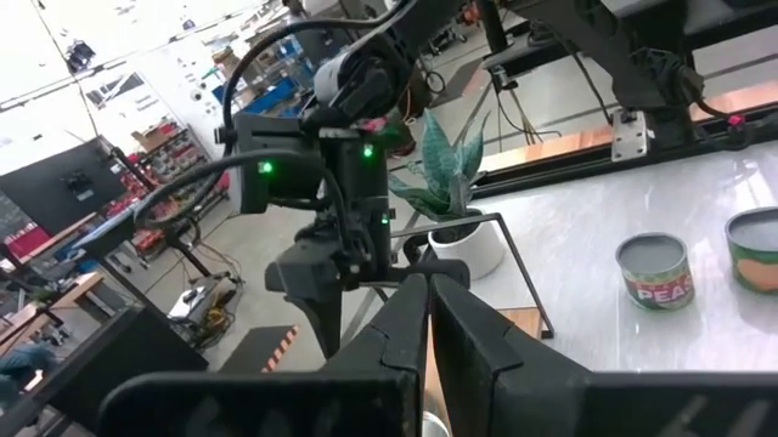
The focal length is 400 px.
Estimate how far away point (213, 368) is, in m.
2.52
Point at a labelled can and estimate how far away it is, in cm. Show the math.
Position in the image: (652, 259)
Opposite edges: (647, 233), (662, 308)
Span in pixels = √((662 − 647)² + (308 − 233)²) = 76 px
Physical span ≈ 7.9 cm
Distance = focal length × physical span ÷ span in pixels = 400 × 7.9 ÷ 76 = 41.6 cm
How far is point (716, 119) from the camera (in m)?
0.59
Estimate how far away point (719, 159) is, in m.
0.55
